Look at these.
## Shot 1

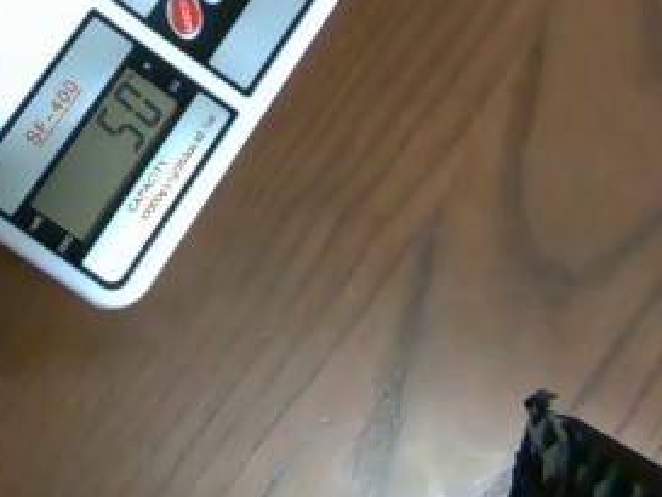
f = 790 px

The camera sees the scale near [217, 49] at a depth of 24.0 centimeters.
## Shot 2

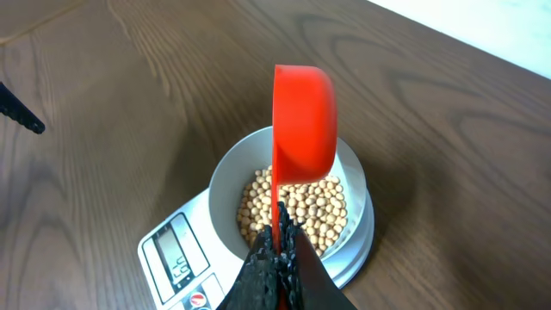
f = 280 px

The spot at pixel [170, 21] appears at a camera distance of 55.0 centimeters.
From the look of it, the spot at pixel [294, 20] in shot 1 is 24.9 centimeters from the camera.
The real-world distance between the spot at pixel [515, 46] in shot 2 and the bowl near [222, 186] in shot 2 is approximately 35.7 centimeters.
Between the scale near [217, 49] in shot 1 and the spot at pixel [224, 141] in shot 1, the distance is 2.9 centimeters.
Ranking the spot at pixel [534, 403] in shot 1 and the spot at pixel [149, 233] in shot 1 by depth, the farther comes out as the spot at pixel [534, 403] in shot 1.
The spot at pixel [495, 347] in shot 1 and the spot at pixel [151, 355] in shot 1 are 11.1 centimeters apart.
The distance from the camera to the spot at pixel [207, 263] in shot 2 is 25.5 centimeters.
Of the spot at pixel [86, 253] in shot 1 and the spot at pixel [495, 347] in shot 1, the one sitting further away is the spot at pixel [495, 347] in shot 1.
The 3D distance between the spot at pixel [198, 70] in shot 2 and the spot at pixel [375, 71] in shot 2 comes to 26.7 centimeters.
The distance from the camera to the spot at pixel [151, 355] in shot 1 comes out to 23.9 centimeters.
